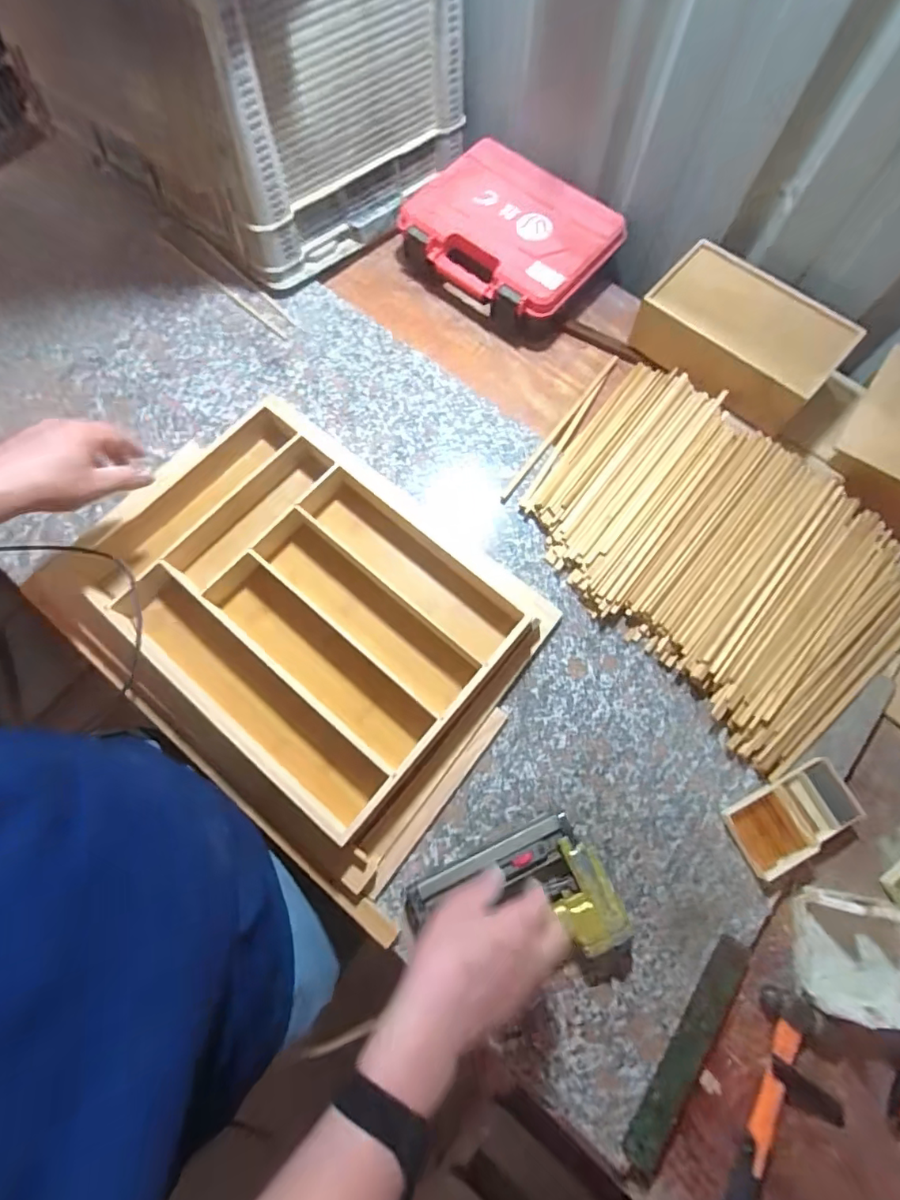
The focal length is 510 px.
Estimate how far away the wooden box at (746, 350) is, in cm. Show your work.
Opposite edges: (658, 281), (822, 386)
Physical size ≈ 27.4 cm
Size in pixels = √((822 − 658)² + (386 − 281)²) = 195 px
Distance = focal length × physical size / size in pixels = 510 × 27.4 / 195 = 71.7 cm
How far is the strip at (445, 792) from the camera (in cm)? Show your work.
Opposite edges: (501, 709), (368, 896)
Physical size ≈ 25.5 cm
Size in pixels = √((501 − 368)² + (896 − 709)²) = 229 px
Distance = focal length × physical size / size in pixels = 510 × 25.5 / 229 = 56.8 cm
